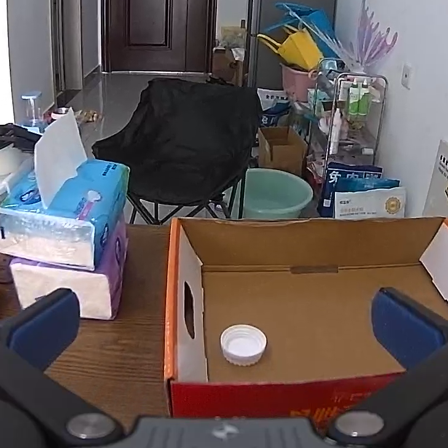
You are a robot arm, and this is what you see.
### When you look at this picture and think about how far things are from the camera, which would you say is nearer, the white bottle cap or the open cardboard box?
The white bottle cap.

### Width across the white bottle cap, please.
4.2 centimeters.

